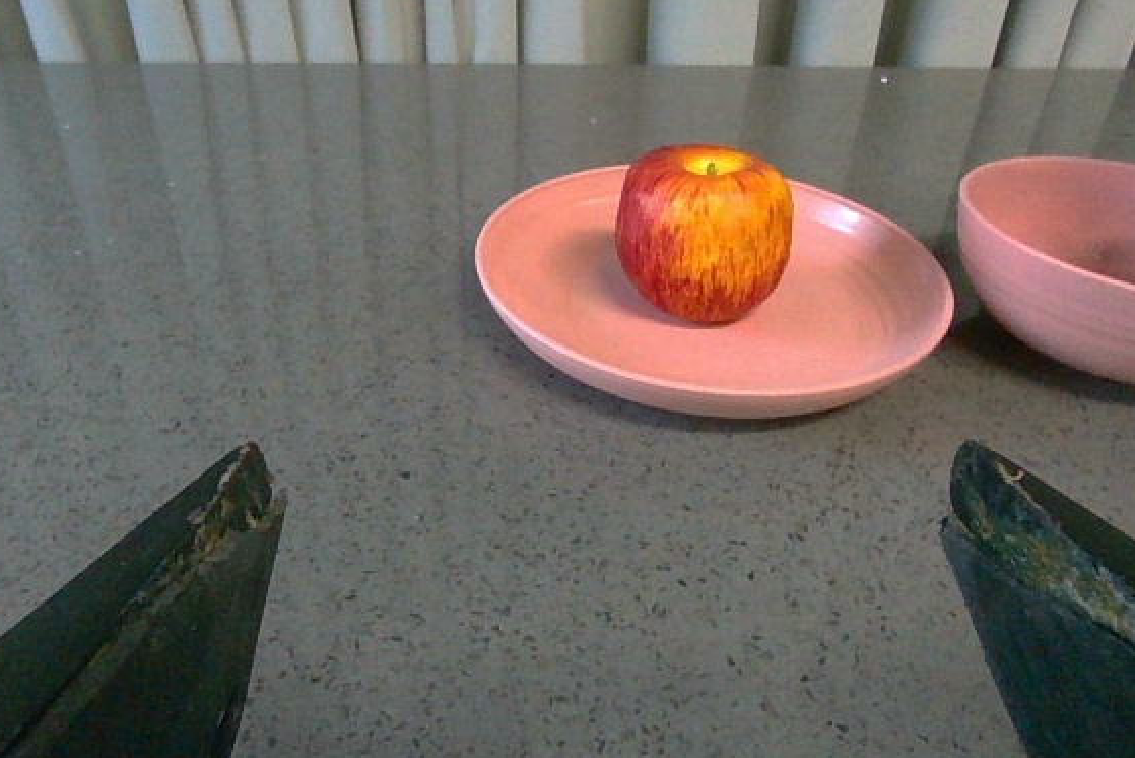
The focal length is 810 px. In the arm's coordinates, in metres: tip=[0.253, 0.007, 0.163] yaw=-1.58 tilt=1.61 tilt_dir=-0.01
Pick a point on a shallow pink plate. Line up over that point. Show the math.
Shallow pink plate: at (831, 324)
Spot straight below the gripper: below the picture
Offset right in the picture ~ 0.121 m
Offset up in the picture ~ 0.209 m
Picture right, in the arm's axes = (cos(yaw), sin(yaw)) = (cos(-1.58), sin(-1.58)) = (-0.009, -1.000)
Picture up, in the arm's axes = (-sin(yaw), cos(yaw)) = (1.000, -0.009)
Move = offset right * picture right + offset up * picture up = 0.121 * (-0.009, -1.000) + 0.209 * (1.000, -0.009) = (0.208, -0.123) m
New position = tip + move = (0.253, 0.007) + (0.208, -0.123) = (0.461, -0.116) m
Length of the move = sqrt(0.208**2 + (-0.123)**2) = 0.242 m
Lined up before the move (within 0.02 m)? 0.242 >= 0.02, so no
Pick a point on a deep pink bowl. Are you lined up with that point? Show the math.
Deep pink bowl: at (1075, 275)
Spot straight below the gripper: below the picture
Offset right in the picture ~ 0.177 m
Offset up in the picture ~ 0.159 m
Picture right, in the arm's axes = (cos(yaw), sin(yaw)) = (cos(-1.58), sin(-1.58)) = (-0.009, -1.000)
Picture up, in the arm's axes = (-sin(yaw), cos(yaw)) = (1.000, -0.009)
Move = offset right * picture right + offset up * picture up = 0.177 * (-0.009, -1.000) + 0.159 * (1.000, -0.009) = (0.157, -0.178) m
New position = tip + move = (0.253, 0.007) + (0.157, -0.178) = (0.410, -0.171) m
Length of the move = sqrt(0.157**2 + (-0.178)**2) = 0.237 m
Lined up (within 0.02 m)? 0.237 >= 0.02, so no
